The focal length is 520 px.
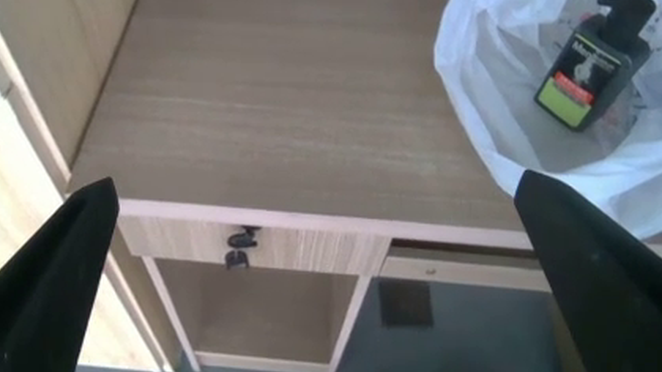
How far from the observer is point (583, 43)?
491 mm

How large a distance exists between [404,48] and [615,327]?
52.4cm

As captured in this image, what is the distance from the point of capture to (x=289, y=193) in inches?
18.06

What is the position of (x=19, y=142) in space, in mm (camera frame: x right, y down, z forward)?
(-248, -35, 389)

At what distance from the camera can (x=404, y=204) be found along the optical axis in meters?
0.47

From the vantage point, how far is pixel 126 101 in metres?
0.50

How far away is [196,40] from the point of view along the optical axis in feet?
1.85

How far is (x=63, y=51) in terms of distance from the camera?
42.4 cm

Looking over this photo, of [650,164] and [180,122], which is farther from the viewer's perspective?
[180,122]

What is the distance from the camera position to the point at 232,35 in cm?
57.5

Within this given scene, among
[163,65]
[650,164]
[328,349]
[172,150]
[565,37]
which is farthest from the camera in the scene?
[328,349]

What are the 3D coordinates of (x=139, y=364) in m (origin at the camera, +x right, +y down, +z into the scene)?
(-0.353, 0.332, 0.908)

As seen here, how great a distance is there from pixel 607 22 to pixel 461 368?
2.609ft

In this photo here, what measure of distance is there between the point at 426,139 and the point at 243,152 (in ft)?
0.57

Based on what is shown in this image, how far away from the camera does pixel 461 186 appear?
485mm

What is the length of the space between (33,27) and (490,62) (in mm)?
438

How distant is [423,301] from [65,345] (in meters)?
1.12

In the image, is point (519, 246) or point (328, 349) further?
point (328, 349)

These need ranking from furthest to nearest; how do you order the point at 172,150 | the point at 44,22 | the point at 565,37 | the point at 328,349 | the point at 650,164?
the point at 328,349, the point at 565,37, the point at 172,150, the point at 650,164, the point at 44,22

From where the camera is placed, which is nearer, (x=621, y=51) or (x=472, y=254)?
(x=621, y=51)

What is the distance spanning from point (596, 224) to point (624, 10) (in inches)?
16.68

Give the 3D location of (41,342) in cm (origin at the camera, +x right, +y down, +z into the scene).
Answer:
(-5.0, 2.7, 8.3)

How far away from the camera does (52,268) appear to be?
0.09 meters
